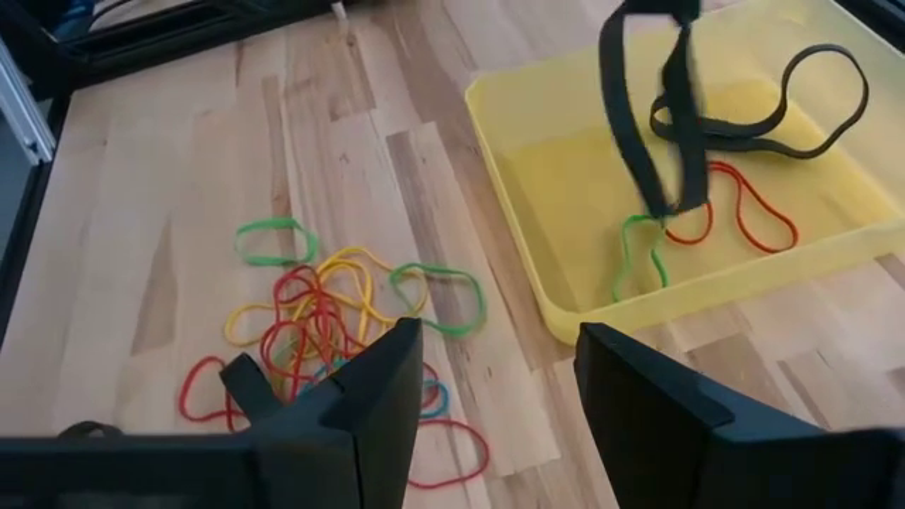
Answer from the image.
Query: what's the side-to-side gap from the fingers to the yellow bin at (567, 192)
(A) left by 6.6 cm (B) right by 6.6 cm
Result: (B)
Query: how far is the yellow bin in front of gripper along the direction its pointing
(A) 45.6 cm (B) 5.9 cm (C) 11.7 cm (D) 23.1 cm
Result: (D)
